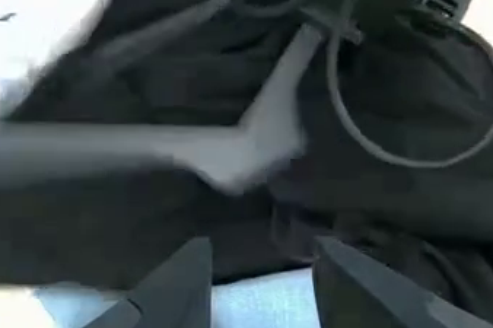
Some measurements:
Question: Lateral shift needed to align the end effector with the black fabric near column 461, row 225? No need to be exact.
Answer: 16 centimeters right

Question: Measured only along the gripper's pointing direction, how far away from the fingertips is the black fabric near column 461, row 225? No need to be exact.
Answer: 20 centimeters

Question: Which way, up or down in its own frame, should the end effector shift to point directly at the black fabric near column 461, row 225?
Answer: down

